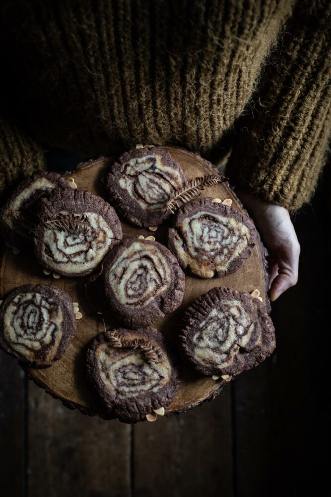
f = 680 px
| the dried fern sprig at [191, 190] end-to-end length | 55 mm |
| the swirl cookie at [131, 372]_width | 80 mm |
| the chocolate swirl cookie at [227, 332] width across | 82 mm |
